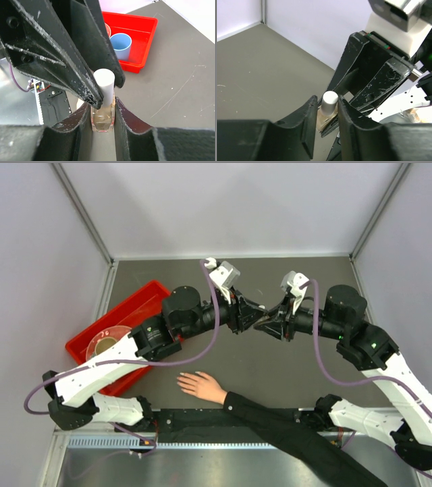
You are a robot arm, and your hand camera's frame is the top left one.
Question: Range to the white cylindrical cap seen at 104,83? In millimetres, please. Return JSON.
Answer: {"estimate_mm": 88}

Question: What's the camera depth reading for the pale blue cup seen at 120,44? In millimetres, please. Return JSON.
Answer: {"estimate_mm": 556}

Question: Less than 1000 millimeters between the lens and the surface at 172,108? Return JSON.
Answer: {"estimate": true}

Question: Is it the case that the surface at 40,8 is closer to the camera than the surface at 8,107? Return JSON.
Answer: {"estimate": true}

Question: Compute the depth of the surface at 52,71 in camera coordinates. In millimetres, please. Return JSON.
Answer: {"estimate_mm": 104}

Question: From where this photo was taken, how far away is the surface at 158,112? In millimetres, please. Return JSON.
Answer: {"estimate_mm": 488}

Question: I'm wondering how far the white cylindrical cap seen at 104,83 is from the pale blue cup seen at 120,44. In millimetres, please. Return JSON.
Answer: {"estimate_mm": 495}

